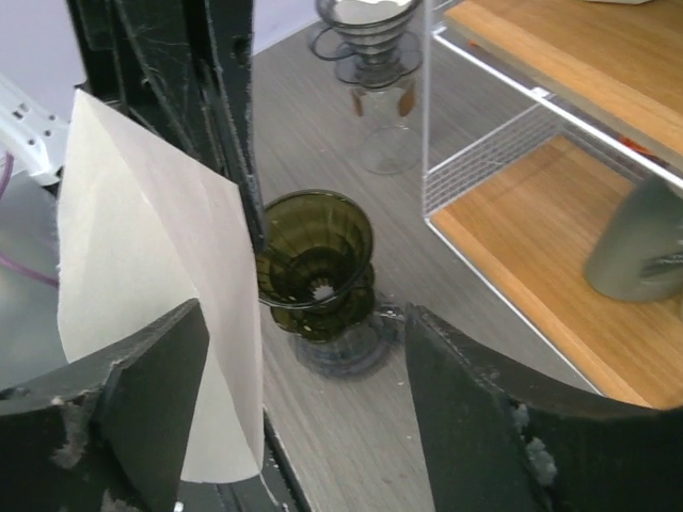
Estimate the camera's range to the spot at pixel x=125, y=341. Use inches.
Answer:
Depth: 4.0 inches.
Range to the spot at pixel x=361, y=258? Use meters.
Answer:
0.341 meters or so.
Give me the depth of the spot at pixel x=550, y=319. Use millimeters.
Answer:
Close to 448 millimeters.
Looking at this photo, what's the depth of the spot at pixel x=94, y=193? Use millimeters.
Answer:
That's 126 millimeters.
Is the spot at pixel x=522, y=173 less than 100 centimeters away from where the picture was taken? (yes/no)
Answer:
Yes.
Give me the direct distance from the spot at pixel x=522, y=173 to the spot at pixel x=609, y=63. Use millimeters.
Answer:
It comes to 266 millimeters.
